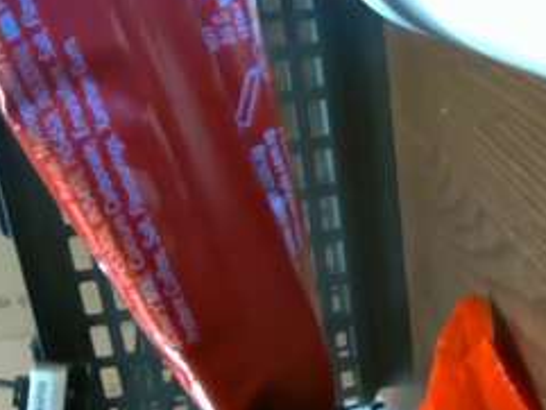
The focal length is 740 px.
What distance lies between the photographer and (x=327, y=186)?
0.547 meters

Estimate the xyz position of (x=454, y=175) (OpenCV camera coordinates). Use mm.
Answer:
(73, -12, 293)

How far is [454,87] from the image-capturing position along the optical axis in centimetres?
27.4

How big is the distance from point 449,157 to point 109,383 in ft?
1.105

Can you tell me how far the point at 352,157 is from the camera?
1.769ft

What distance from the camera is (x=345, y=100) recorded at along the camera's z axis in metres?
0.528

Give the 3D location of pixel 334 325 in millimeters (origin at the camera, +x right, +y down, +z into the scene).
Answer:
(50, 94, 585)

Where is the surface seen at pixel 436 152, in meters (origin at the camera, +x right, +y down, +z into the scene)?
(0.073, -0.023, 0.323)

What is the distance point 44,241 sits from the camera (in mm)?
515

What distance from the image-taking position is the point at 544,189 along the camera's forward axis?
0.192 meters

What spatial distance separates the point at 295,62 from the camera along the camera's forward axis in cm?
52.6

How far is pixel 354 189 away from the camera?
54.7 centimetres

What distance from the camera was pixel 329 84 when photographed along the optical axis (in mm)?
527
